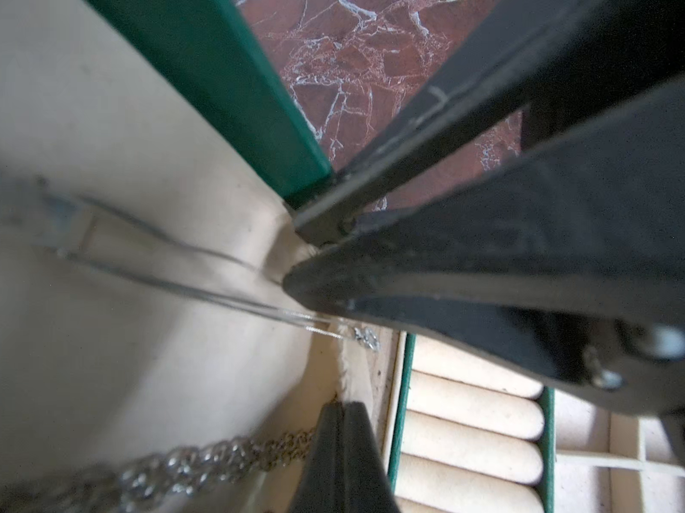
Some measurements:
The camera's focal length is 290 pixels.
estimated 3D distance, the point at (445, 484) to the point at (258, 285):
17 centimeters
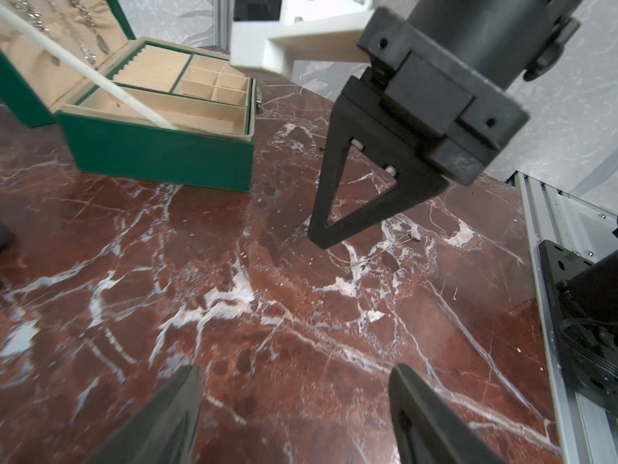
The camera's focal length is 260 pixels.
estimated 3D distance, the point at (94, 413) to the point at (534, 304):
39 centimeters
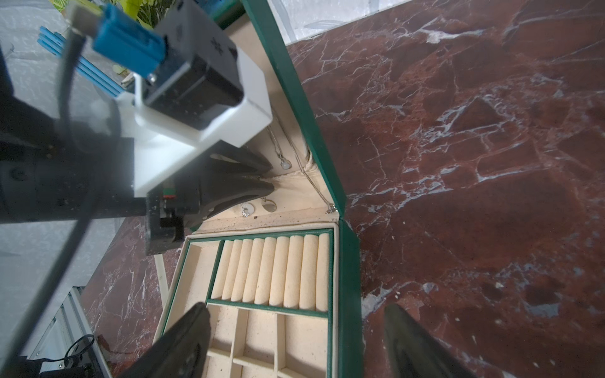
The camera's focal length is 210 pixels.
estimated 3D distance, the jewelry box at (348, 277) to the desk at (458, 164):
16 centimeters
